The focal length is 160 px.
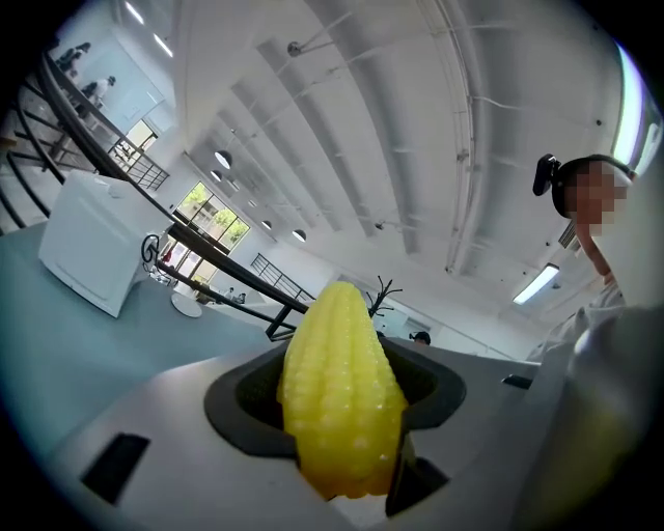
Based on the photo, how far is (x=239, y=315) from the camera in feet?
7.671

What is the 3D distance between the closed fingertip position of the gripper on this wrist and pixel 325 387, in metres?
0.042

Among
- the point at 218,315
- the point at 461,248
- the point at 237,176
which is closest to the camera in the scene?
the point at 218,315

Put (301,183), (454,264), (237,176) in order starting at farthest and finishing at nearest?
(237,176) → (301,183) → (454,264)

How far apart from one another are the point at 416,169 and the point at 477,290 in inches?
129.77

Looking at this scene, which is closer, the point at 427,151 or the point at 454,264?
the point at 427,151

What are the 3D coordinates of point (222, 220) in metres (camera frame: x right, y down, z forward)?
(-4.816, -1.852, 5.841)

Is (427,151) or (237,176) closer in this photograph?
(427,151)

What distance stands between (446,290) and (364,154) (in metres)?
3.778

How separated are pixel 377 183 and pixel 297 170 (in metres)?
2.338

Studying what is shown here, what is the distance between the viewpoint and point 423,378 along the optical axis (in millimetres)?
71

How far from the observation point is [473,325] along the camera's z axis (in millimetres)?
2990

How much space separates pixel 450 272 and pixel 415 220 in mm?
1494

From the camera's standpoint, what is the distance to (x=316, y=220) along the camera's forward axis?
592.4 centimetres

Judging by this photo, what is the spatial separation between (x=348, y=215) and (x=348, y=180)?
124.3 cm

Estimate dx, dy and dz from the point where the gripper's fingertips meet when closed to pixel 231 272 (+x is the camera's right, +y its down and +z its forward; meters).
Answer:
(-0.578, -0.002, 0.678)

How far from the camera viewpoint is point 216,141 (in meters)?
3.969

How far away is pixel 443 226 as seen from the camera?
271.0 cm

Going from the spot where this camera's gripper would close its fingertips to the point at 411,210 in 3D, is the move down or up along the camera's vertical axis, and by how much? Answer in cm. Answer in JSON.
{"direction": "up", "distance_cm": 115.9}

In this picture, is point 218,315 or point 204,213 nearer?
point 218,315

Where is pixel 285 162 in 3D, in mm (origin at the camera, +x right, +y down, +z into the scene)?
(-1279, -2696, 3670)

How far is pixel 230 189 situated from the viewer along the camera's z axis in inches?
201.47

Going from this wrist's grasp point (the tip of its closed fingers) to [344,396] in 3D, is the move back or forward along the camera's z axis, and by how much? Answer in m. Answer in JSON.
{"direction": "back", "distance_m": 0.041}

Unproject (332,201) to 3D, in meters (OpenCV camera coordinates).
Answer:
(-0.039, -1.912, 4.684)

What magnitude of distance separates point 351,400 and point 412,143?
2782mm

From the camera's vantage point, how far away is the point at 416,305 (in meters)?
3.735

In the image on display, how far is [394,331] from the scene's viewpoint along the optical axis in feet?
15.902
